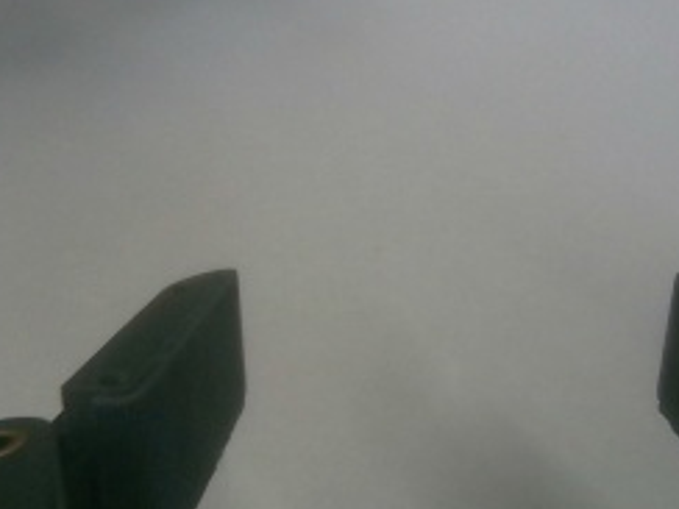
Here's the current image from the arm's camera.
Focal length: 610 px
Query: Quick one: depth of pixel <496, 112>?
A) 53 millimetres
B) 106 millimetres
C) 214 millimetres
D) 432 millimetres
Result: C
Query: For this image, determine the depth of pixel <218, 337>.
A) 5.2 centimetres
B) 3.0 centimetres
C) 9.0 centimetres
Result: C
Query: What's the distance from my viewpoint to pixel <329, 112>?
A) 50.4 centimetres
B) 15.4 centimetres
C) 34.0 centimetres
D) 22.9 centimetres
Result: D
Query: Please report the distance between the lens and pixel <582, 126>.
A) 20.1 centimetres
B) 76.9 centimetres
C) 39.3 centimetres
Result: A
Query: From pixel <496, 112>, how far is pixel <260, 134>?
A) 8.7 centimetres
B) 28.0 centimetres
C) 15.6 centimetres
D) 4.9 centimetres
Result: A
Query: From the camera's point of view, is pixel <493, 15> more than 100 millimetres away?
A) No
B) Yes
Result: B
